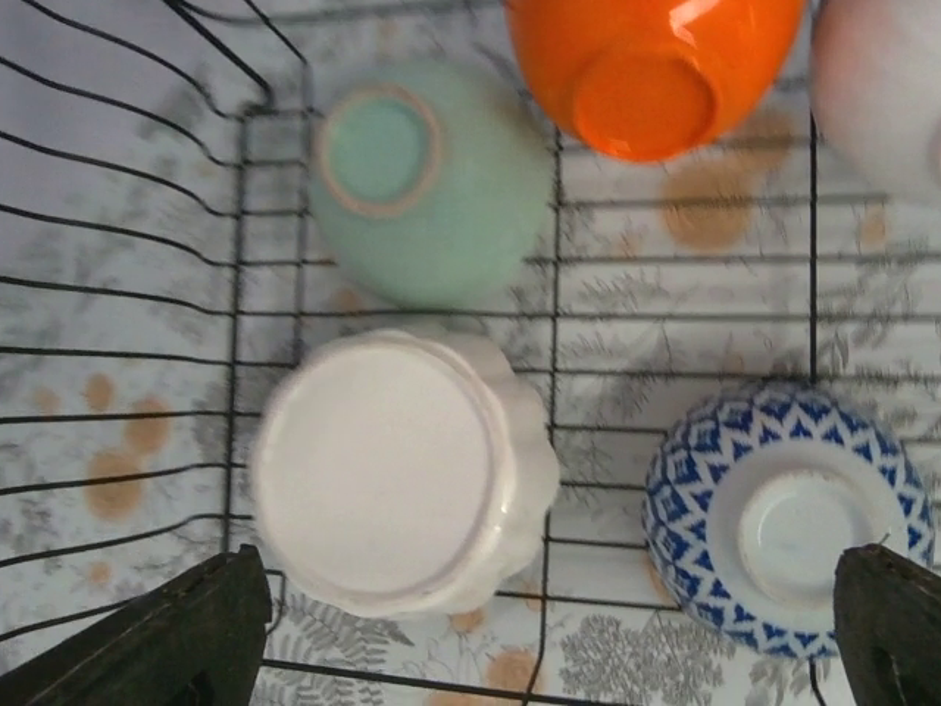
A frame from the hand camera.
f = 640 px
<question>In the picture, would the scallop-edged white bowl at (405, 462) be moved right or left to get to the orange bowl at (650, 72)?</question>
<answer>right</answer>
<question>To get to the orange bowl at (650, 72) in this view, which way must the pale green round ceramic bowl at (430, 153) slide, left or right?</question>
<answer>right</answer>
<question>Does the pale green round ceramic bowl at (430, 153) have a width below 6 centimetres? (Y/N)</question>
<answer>N</answer>
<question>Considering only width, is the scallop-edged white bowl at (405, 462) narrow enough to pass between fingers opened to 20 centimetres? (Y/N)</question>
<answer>Y</answer>
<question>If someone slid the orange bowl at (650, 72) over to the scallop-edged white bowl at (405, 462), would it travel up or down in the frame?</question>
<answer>down</answer>
